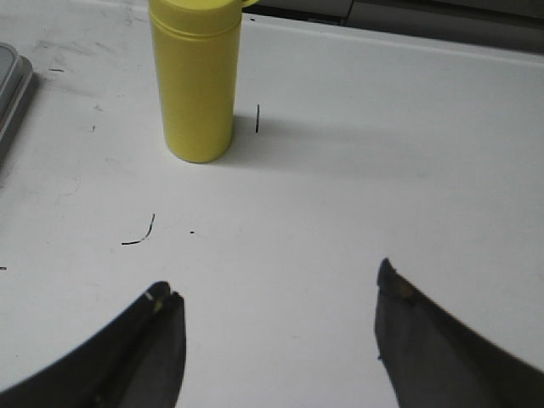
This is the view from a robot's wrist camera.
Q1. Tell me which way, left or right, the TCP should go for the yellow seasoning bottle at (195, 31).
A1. My answer: left.

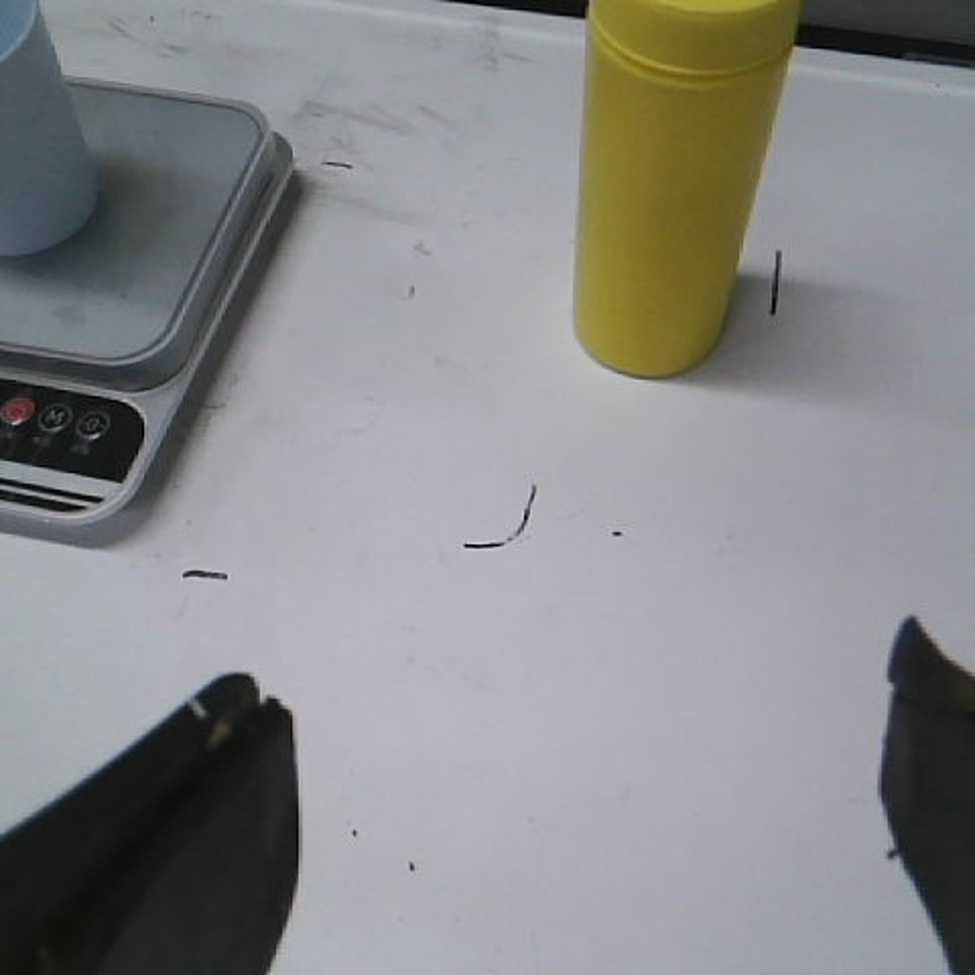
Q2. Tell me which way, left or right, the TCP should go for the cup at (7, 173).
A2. My answer: left.

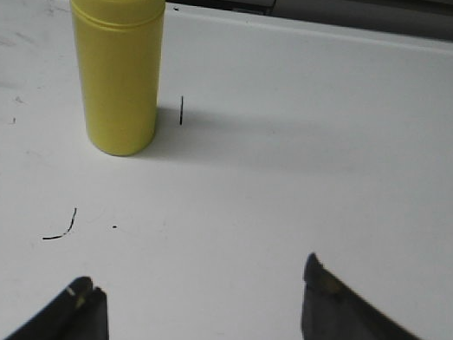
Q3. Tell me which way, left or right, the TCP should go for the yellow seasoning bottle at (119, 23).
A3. My answer: left.

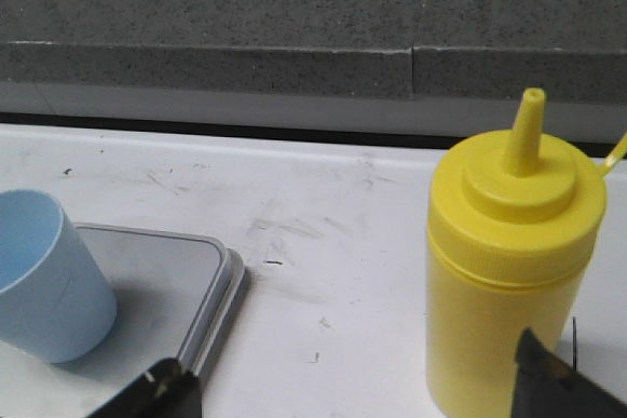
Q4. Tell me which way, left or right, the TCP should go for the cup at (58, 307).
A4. My answer: left.

